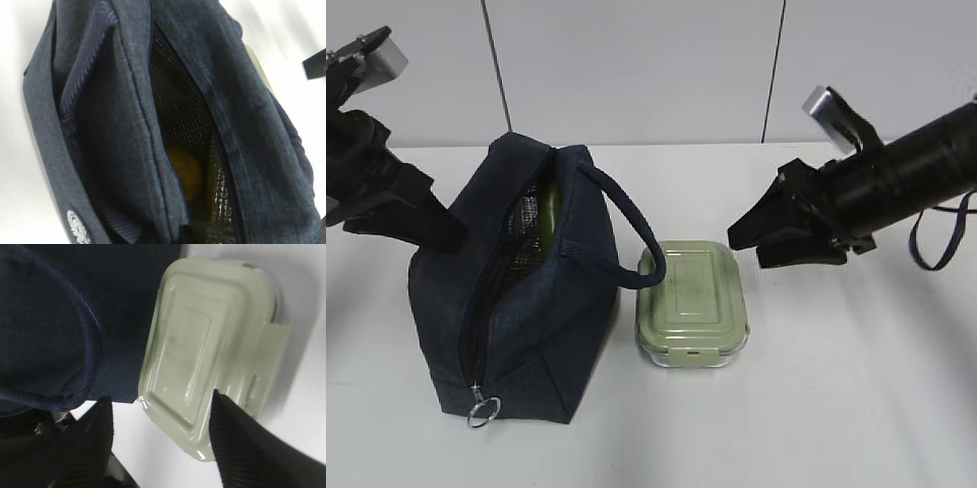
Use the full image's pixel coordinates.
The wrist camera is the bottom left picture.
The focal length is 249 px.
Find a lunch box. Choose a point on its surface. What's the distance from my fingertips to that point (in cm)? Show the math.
Where the fingertips would meet: at (161, 409), depth ≈ 12.1 cm
Lunch box: at (203, 345), depth ≈ 17.2 cm
Forward = object depth - fingertip depth = 17.2 - 12.1 = 5.1 cm
Right of the fingertips ≈ 2.9 cm
Down from the fingertips ≈ -3.3 cm
Distance = √(forward² + right² + down²) = √(5.1² + 2.9² + (-3.3)²) = 6.7 cm
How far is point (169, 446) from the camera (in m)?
0.290
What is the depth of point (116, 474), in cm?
36.6
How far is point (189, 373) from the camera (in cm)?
18.2
